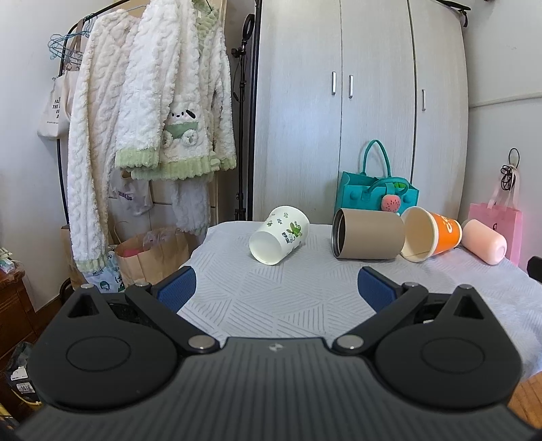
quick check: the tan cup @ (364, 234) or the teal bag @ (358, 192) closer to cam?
The tan cup.
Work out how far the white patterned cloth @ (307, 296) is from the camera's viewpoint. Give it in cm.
27.3 cm.
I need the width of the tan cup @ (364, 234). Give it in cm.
7.1 cm.
